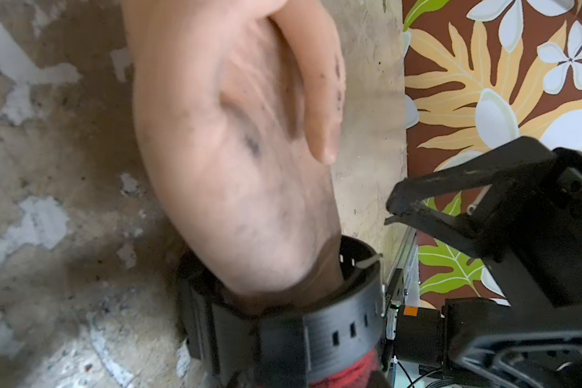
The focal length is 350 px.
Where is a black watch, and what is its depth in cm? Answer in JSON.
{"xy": [296, 345], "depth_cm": 10.1}
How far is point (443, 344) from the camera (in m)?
0.407
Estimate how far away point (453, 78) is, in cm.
62.9
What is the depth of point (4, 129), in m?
0.084
